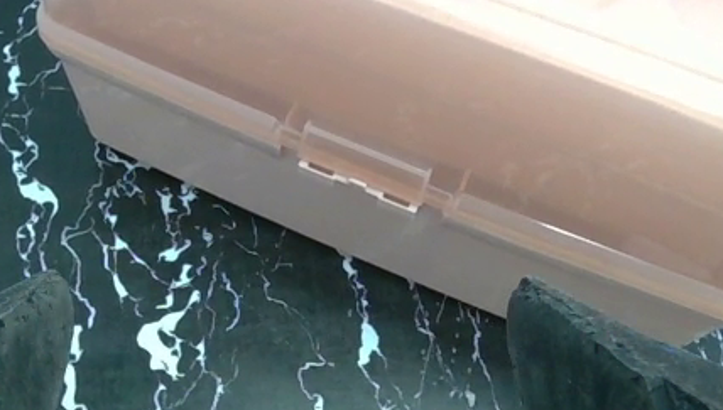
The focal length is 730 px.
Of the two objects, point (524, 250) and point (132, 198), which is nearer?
point (524, 250)

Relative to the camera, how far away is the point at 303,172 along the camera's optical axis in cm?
39.1

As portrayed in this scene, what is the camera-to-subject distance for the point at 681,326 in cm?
39.5

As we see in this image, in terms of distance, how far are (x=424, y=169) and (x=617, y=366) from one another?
273mm

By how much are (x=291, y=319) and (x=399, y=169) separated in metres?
0.135

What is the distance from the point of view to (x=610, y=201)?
1.144ft

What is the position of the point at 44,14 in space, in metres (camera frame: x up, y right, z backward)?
(0.108, -0.180, -0.398)

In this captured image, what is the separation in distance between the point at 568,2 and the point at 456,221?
0.389ft

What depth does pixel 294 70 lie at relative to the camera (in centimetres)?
36.1

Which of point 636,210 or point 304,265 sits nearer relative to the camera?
point 636,210

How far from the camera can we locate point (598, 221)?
1.180 ft

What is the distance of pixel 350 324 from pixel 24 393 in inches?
13.46

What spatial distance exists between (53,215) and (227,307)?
5.24 inches

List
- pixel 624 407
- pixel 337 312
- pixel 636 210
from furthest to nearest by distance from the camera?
pixel 337 312
pixel 636 210
pixel 624 407

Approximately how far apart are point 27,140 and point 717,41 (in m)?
0.422

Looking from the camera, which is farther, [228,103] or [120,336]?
[120,336]

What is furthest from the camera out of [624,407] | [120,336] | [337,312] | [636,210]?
[337,312]

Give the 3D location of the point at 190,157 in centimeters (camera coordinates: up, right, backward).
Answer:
(3.0, -10.8, -45.1)

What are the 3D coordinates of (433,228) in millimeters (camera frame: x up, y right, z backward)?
(-13, 38, -406)

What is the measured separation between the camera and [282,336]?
44.4cm

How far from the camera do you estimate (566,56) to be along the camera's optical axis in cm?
31.3

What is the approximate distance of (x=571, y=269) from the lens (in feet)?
1.248

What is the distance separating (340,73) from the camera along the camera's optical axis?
0.352m
